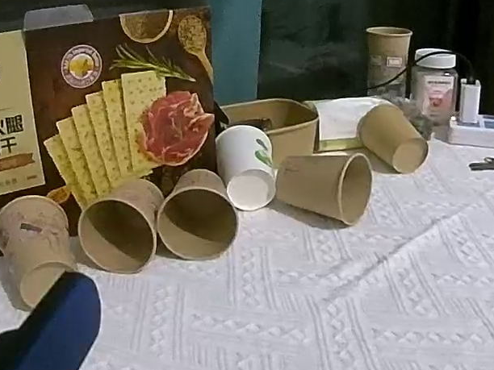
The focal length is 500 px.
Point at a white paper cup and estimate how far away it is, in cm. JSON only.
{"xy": [246, 166], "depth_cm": 52.2}
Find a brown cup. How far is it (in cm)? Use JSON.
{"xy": [327, 185], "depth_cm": 48.7}
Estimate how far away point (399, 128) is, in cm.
63.4
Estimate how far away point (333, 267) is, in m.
0.441
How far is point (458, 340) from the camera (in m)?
0.345
